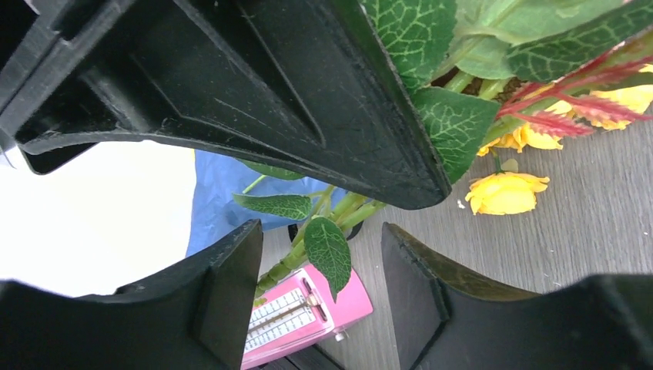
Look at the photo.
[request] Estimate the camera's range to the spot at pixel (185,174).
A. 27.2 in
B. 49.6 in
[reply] A
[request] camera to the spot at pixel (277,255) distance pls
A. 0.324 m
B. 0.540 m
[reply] B
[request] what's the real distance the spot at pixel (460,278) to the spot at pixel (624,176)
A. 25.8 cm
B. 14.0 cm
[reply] A
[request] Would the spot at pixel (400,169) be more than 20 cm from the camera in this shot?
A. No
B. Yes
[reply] A
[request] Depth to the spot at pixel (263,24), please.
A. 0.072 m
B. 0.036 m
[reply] A
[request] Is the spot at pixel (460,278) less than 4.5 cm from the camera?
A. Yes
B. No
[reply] B
